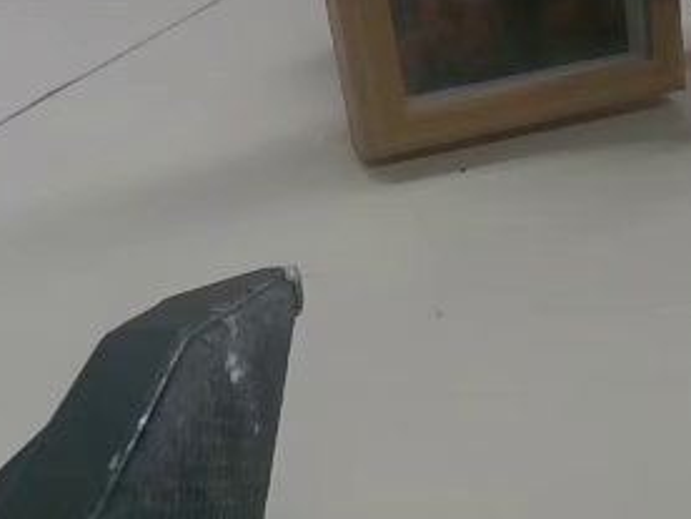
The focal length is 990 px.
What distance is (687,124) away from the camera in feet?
1.121

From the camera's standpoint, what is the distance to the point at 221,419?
0.083 m

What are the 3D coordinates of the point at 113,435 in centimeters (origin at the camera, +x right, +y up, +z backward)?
(-1.5, -1.2, -7.0)

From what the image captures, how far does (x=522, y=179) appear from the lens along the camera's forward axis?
0.328m

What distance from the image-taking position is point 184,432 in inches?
2.97

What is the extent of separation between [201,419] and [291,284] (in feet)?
0.088

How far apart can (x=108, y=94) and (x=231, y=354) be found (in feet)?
1.088

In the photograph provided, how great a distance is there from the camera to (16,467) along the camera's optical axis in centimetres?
7.0

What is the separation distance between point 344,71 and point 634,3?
0.346 feet

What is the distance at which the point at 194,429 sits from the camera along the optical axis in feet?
0.254

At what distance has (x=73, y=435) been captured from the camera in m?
0.071

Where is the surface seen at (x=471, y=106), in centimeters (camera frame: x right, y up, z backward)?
(4.3, 5.2, -33.5)

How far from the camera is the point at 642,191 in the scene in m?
0.315

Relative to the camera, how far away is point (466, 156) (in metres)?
0.342

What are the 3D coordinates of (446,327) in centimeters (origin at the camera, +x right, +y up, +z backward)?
(2.8, -1.9, -27.3)
